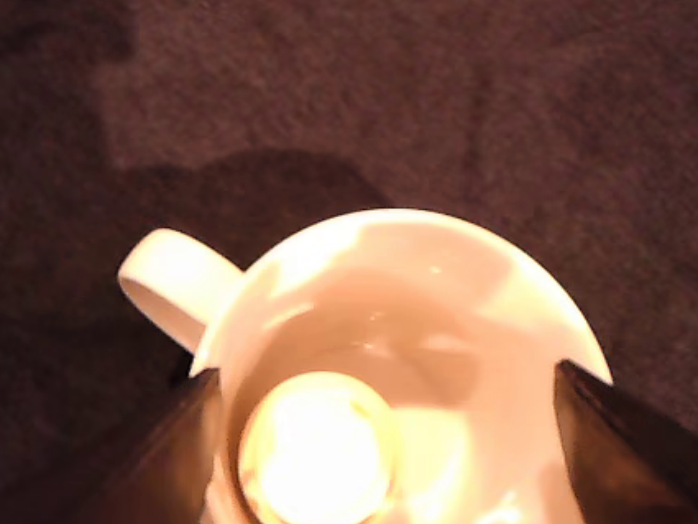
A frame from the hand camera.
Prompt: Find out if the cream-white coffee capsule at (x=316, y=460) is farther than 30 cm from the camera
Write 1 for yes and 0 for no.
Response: 0

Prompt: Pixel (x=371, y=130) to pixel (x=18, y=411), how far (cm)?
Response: About 13.1 cm

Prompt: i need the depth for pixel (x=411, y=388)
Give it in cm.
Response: About 18.4 cm

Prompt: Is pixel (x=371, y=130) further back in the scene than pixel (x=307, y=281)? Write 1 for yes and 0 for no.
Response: 1

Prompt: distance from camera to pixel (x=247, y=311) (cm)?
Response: About 14.3 cm

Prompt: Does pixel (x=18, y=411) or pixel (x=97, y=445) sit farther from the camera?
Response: Pixel (x=18, y=411)

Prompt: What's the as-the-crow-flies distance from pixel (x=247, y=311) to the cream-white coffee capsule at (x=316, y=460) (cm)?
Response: About 3.5 cm

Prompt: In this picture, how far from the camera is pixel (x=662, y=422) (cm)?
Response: About 10.3 cm

